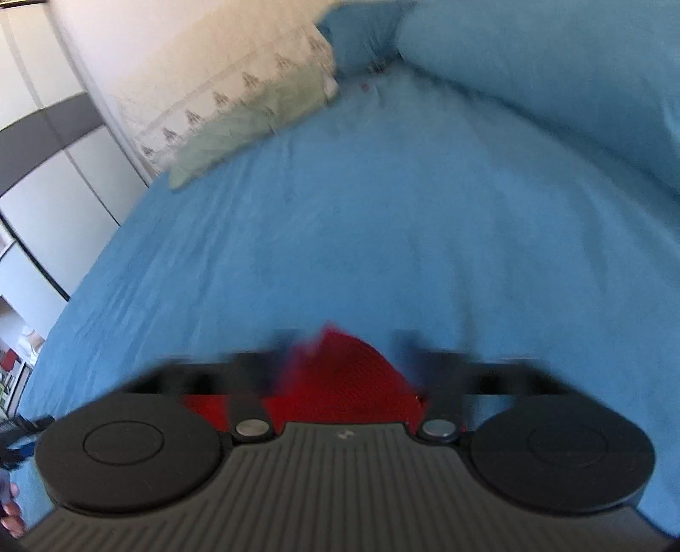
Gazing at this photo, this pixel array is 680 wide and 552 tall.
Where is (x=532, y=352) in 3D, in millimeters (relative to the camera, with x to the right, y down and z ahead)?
(112, 52, 159)

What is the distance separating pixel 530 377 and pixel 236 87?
4.716ft

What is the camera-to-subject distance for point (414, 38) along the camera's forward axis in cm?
61.1

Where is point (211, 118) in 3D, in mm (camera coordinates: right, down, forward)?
(-589, -653, 1210)

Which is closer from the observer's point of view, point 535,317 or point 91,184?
point 535,317

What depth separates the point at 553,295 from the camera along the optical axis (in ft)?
0.576

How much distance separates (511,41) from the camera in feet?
0.946

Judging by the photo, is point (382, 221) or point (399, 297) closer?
point (399, 297)

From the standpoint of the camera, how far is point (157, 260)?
588mm

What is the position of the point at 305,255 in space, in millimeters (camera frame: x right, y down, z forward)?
(-42, -11, 346)

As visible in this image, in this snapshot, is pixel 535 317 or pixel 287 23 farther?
pixel 287 23

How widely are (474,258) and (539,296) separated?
64 millimetres

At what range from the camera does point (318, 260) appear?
330mm

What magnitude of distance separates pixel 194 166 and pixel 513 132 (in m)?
0.959

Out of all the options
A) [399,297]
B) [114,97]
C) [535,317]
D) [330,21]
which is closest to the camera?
[535,317]

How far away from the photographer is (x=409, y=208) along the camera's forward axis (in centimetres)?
32.2

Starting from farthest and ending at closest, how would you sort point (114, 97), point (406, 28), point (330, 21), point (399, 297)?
point (114, 97) > point (330, 21) > point (406, 28) > point (399, 297)

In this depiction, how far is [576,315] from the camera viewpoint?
0.517ft

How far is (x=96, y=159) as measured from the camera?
3.749ft

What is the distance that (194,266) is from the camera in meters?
0.470

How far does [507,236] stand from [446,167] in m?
0.145

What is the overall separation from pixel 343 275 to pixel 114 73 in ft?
5.823

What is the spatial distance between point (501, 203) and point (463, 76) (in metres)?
0.356
